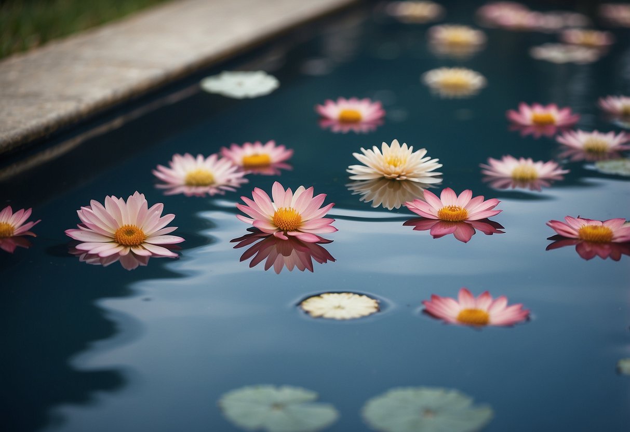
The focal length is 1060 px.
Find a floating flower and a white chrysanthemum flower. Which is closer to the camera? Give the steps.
Floating flower: at (124, 228), depth ≈ 83.1 cm
White chrysanthemum flower: at (395, 163), depth ≈ 94.0 cm
Comparison: 83.1 < 94.0
Closer: floating flower
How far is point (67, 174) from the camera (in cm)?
99.7
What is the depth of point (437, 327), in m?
0.746
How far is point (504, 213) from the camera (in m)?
0.902
